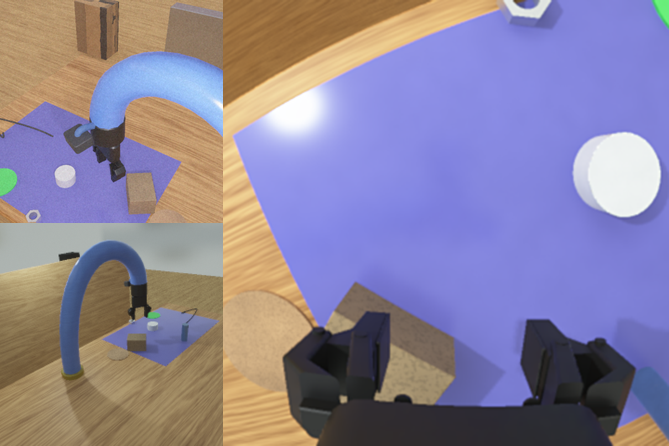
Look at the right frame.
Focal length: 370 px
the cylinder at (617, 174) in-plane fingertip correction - right by 10.7 centimeters; up by 7.0 centimeters
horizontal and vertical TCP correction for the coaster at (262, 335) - left by 15.6 centimeters; down by 6.2 centimeters
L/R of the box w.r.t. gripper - left
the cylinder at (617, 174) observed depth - 21.6 centimeters
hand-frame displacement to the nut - right by 4.7 centimeters; up by 17.6 centimeters; forward by 9.5 centimeters
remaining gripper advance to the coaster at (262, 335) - 11.4 centimeters
